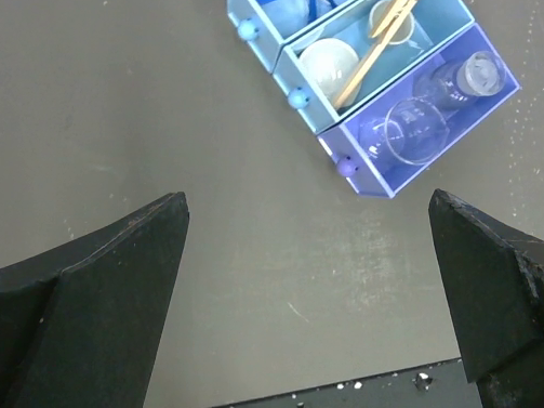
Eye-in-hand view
Operator: am i left of the blue organizer near (273, 28)
(yes/no)
Robot: no
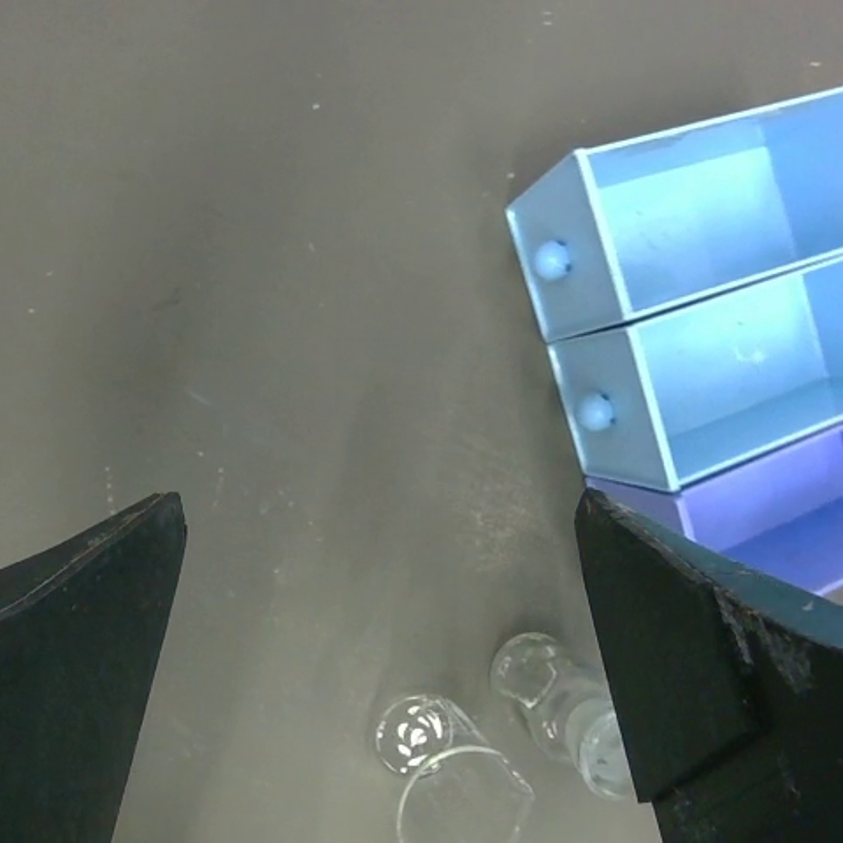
Operator: am i left of the purple bin near (822, 510)
(yes/no)
Robot: yes
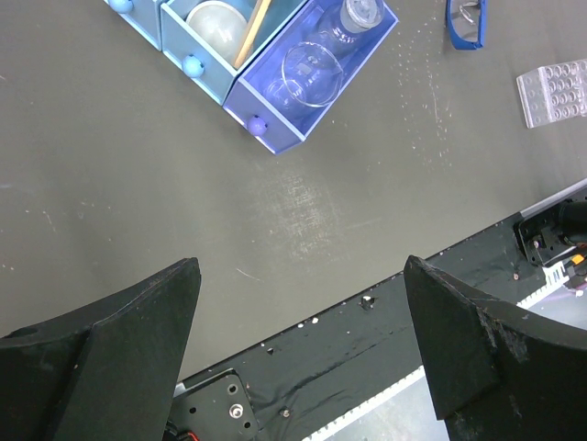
Operator: am i left of the blue drawer box near (245, 103)
(yes/no)
Robot: no
